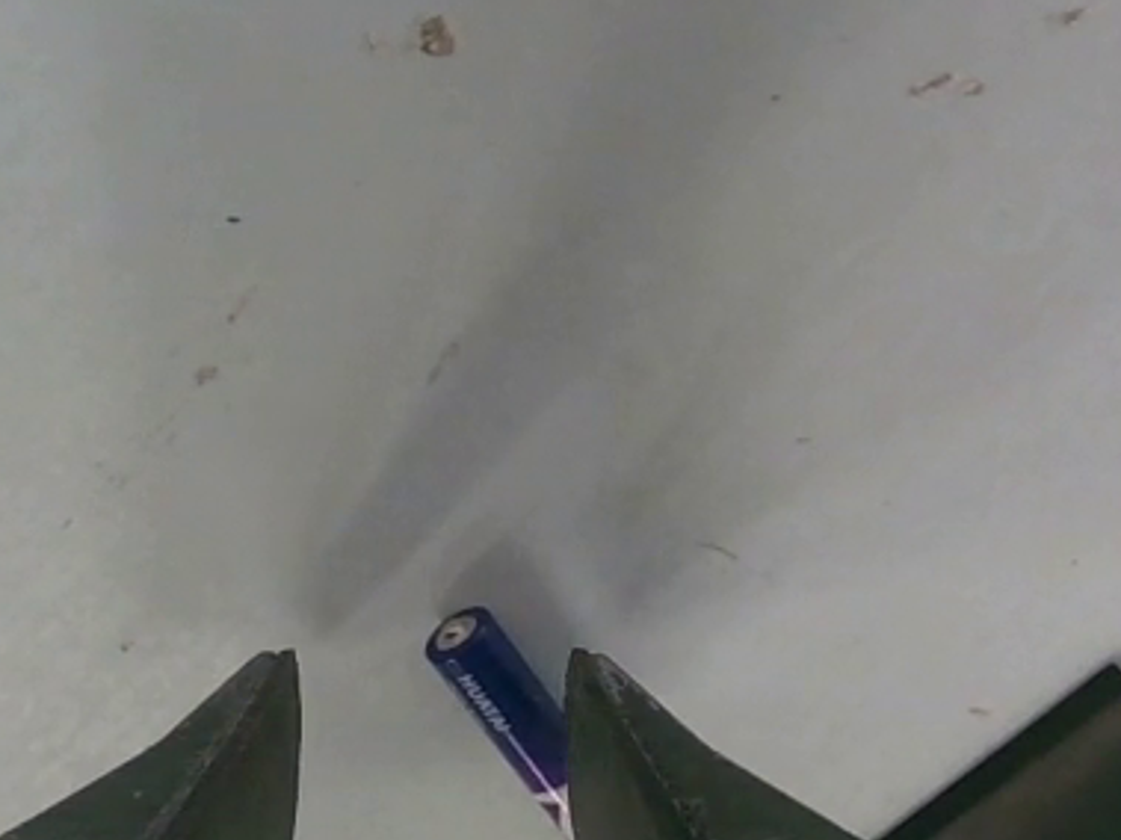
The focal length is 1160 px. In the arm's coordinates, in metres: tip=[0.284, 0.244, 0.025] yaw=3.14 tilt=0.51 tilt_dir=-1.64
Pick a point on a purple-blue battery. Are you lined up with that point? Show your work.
Purple-blue battery: pixel (474, 658)
Where the gripper would land: (427, 634)
Error right in the picture ≈ 0.006 m
Error up in the picture ≈ -0.002 m
Picture right, in the arm's axes = (cos(yaw), sin(yaw)) = (cos(3.14), sin(3.14)) = (-1.000, 0.002)
Picture up, in the arm's axes = (-sin(yaw), cos(yaw)) = (-0.002, -1.000)
Move = error right * picture right + error up * picture up = 0.006 * (-1.000, 0.002) + (-0.002) * (-0.002, -1.000) = (-0.006, 0.002) m
Goal = tip + move = (0.284, 0.244) + (-0.006, 0.002) = (0.278, 0.246) m
Distance to move = sqrt((-0.006)^2 + 0.002^2) = 0.006 m
Lined up (within 0.02 m)? 0.006 < 0.02, so yes
